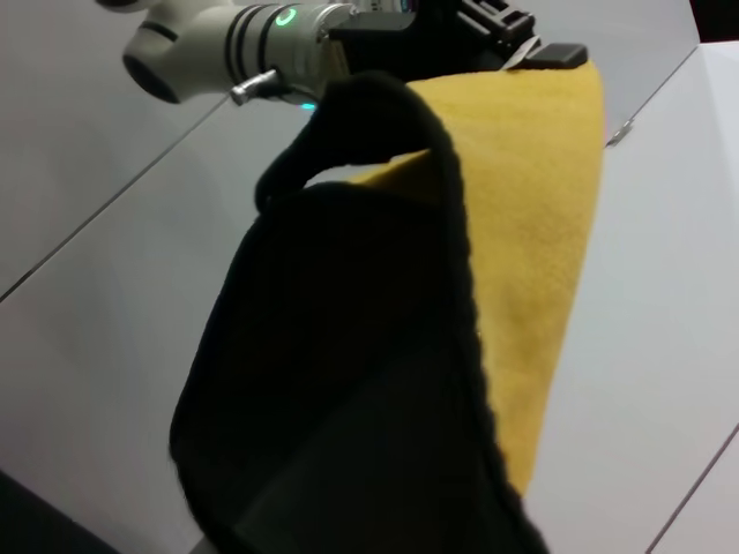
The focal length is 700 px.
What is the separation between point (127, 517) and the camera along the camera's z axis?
71.7cm

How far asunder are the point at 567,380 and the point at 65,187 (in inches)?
19.78

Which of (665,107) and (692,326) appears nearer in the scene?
(692,326)

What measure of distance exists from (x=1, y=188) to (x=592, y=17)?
2.237ft

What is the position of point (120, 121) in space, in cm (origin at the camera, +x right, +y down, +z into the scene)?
(-22.7, -13.9, 62.5)

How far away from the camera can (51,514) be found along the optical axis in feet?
2.098

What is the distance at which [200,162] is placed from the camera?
2.205 feet

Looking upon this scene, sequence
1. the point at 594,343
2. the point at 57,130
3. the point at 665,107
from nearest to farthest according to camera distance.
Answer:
1. the point at 57,130
2. the point at 594,343
3. the point at 665,107

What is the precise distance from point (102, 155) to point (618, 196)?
563 mm

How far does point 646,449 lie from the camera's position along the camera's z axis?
0.616 meters

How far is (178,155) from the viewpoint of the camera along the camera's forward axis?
0.659 metres

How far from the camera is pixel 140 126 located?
63.5 centimetres

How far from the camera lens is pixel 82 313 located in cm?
64.8

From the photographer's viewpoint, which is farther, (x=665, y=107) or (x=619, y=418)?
(x=665, y=107)

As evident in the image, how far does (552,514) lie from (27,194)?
53.3 cm

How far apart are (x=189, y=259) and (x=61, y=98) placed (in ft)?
0.599

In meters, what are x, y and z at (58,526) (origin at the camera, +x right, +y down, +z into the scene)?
(-0.286, 0.223, 0.633)

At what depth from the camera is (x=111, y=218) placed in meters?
0.641

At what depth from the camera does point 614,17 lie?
2.866 ft

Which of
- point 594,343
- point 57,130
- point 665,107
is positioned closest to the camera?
point 57,130

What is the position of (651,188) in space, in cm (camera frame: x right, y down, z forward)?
(31.4, -10.3, 80.5)

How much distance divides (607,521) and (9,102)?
60.5 cm
